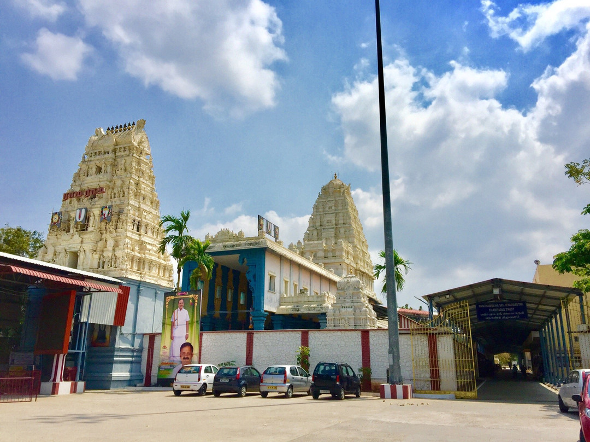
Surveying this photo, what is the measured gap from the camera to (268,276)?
32.3m

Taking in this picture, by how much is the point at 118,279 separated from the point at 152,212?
52.0ft

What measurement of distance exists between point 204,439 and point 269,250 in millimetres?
23833

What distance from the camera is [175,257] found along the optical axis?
27766mm

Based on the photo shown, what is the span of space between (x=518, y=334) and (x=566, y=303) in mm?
22362

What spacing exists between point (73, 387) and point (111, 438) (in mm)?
17027

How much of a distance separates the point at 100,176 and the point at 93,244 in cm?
696

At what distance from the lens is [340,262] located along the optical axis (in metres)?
53.9

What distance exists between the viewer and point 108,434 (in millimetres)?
9242

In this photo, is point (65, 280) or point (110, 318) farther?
point (110, 318)

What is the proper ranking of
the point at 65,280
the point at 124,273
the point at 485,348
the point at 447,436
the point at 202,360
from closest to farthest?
the point at 447,436 → the point at 65,280 → the point at 202,360 → the point at 124,273 → the point at 485,348

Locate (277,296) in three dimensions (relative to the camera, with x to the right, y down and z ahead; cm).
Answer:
(-125, 546, 3328)

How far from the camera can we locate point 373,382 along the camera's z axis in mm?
21641

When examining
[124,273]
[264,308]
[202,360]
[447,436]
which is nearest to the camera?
[447,436]

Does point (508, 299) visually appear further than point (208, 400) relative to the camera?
Yes

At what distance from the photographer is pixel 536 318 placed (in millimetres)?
28141

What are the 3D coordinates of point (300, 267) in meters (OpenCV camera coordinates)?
(0.47, 3.87, 37.88)

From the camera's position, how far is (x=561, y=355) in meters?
23.5

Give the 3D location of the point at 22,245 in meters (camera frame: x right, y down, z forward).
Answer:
(-26.85, 2.39, 45.03)

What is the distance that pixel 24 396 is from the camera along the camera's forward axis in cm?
1928

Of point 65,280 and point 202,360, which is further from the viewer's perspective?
point 202,360

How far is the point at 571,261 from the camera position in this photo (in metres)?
17.4

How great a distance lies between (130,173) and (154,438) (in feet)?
120
